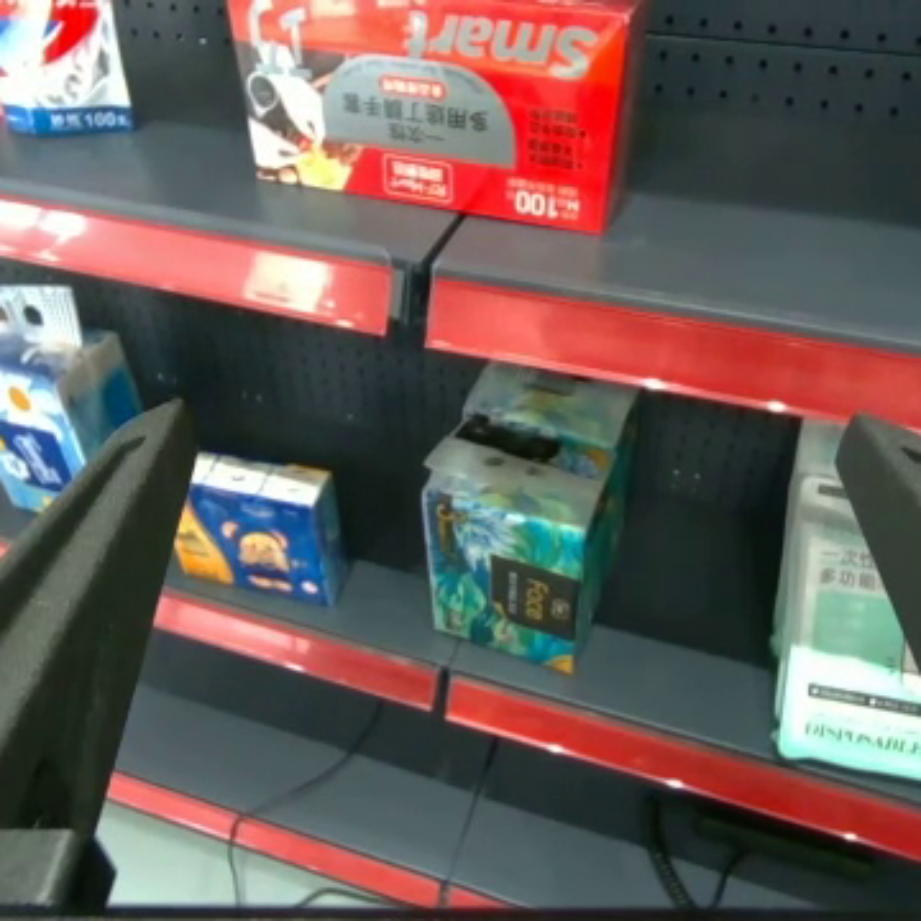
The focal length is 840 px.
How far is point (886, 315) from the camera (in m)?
0.425
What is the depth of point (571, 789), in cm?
99.1
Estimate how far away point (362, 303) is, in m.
0.480
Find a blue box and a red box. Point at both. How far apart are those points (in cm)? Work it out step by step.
Blue box: at (47, 395), depth ~ 71.2 cm
Red box: at (446, 103), depth ~ 47.5 cm
Offset across the image ~ 36.8 cm
Depth offset = 71.2 - 47.5 = 23.7 cm
Total distance = sqrt(offset across the image**2 + depth offset**2) = sqrt(36.8**2 + 23.7**2) = 43.8 cm
